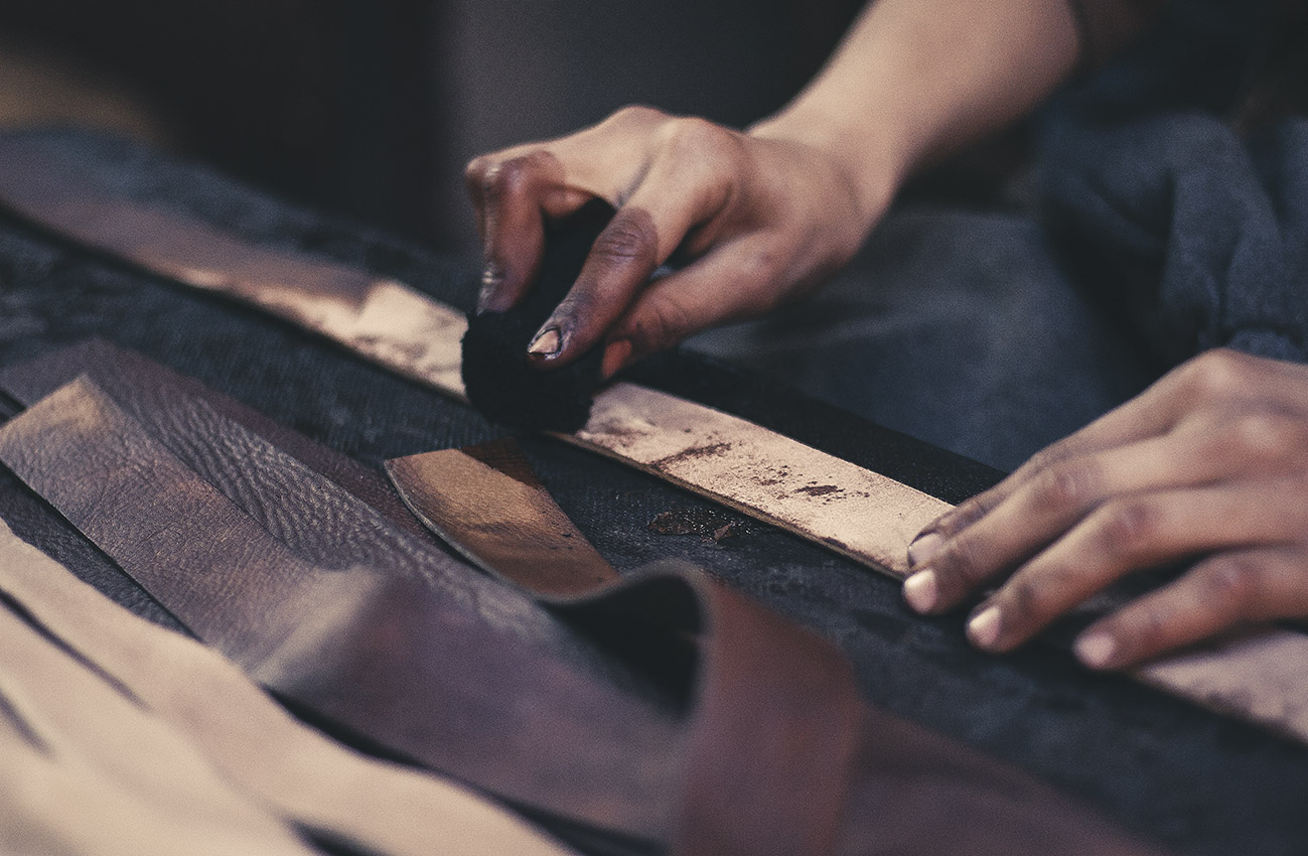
Edge to edge, how wide is the black polishing cloth?
~1.7 inches.

